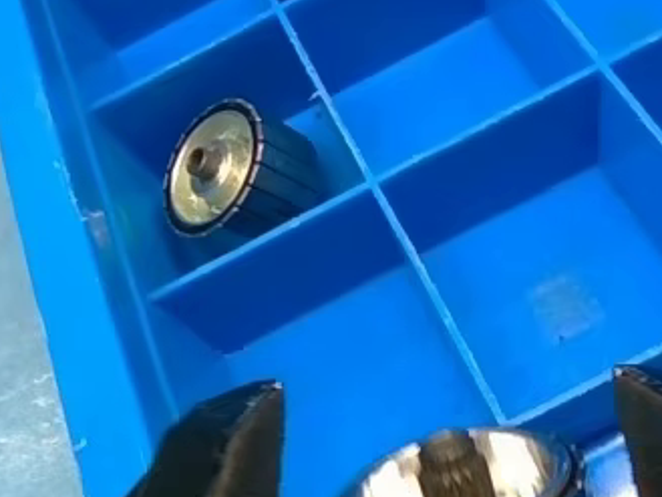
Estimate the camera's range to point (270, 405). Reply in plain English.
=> Measured from the camera, point (270, 405) is 98 mm away.
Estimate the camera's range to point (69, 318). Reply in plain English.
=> Measured from the camera, point (69, 318) is 148 mm away.
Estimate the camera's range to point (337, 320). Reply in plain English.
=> Measured from the camera, point (337, 320) is 190 mm away.
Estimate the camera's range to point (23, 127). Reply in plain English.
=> Measured from the camera, point (23, 127) is 175 mm away.
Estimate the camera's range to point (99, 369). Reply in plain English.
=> Measured from the camera, point (99, 369) is 140 mm away.
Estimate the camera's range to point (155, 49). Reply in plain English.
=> Measured from the camera, point (155, 49) is 249 mm away.
